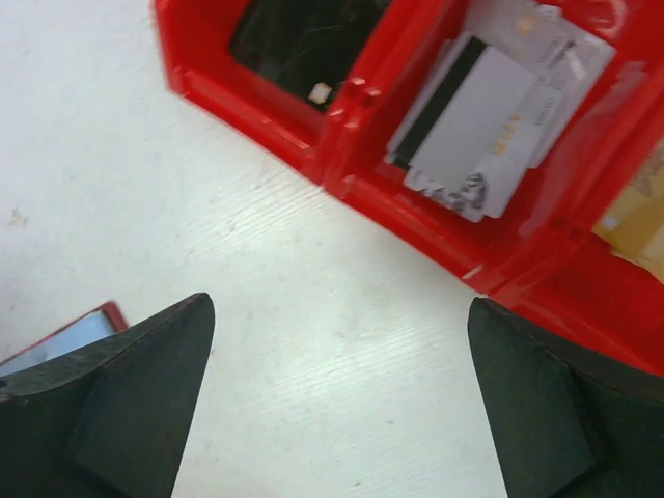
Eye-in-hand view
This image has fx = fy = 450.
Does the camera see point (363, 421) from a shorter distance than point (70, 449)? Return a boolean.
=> false
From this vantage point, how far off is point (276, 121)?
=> roughly 10.7 in
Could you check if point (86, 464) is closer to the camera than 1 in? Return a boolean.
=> false
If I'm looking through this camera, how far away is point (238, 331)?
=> roughly 13.4 in
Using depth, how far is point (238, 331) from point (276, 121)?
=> roughly 6.3 in
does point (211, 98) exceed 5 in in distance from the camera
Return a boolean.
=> true
